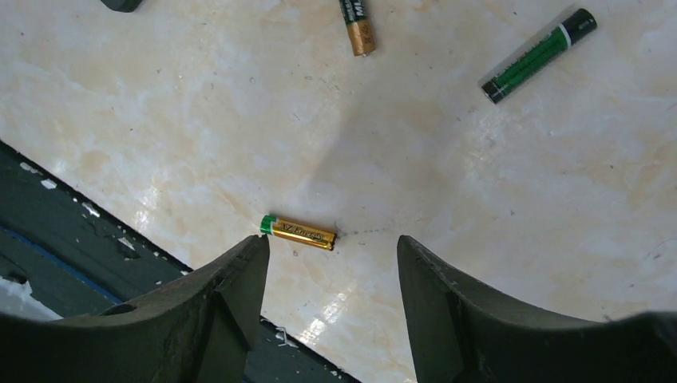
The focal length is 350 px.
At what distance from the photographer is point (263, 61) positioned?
16.5 centimetres

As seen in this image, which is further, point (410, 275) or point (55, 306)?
point (55, 306)

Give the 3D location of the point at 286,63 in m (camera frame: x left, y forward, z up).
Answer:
(0.025, 0.163, 0.062)

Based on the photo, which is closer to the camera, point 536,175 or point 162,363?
point 162,363

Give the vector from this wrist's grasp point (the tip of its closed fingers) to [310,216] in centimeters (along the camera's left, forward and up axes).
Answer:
(1.2, 4.5, 0.8)

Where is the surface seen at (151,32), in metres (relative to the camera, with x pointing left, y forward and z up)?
(0.094, 0.171, 0.081)

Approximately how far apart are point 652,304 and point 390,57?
0.586 feet

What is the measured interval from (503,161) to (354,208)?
0.076 meters

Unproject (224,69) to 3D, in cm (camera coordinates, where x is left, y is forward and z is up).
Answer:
(5.7, 17.1, 6.2)

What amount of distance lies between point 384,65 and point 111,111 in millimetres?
156

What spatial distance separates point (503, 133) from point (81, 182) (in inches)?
9.85

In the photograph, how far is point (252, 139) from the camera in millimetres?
183

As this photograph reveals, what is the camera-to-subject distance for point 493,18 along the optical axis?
138 millimetres

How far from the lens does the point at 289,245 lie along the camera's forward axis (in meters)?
0.205

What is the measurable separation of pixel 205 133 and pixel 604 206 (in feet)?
0.660

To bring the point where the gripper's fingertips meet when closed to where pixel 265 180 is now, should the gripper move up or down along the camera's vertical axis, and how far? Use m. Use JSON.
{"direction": "up", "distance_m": 0.028}

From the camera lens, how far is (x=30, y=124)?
211 millimetres

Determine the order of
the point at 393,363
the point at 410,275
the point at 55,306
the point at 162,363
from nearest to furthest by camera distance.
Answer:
the point at 162,363 → the point at 410,275 → the point at 393,363 → the point at 55,306

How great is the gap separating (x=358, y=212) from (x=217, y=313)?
10.8 centimetres

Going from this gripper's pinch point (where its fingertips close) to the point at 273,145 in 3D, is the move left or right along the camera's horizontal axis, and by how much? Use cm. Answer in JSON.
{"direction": "left", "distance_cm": 3.0}

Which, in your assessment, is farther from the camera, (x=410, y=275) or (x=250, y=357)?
(x=250, y=357)

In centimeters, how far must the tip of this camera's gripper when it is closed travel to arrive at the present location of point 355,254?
5.2

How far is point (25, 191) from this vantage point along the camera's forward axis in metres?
0.232

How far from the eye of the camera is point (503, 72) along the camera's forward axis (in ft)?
0.460

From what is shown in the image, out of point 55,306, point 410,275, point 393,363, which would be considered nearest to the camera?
point 410,275

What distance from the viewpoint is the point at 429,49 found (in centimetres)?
14.7

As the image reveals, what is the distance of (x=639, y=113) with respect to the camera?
0.140 m
